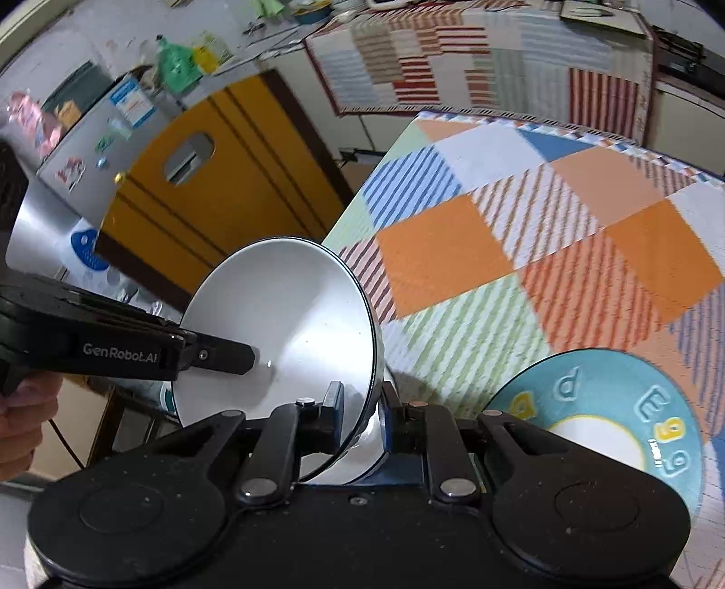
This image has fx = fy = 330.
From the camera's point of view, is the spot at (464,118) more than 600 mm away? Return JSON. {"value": false}
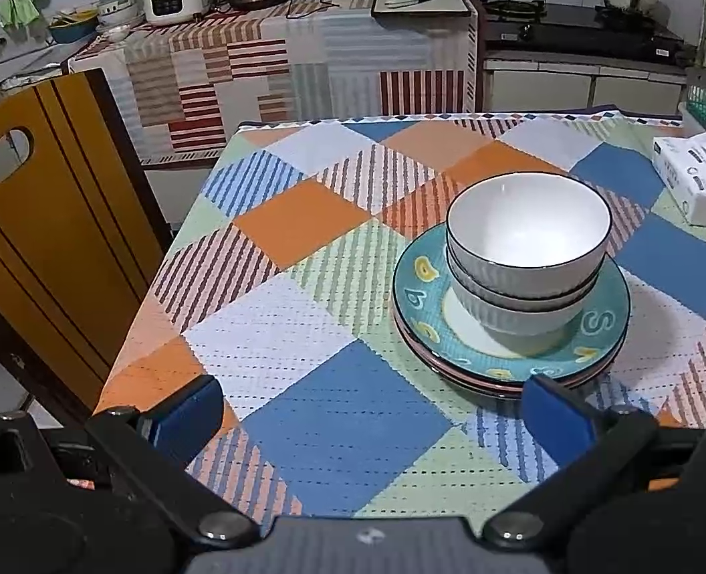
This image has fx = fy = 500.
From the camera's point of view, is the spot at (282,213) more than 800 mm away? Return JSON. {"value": false}
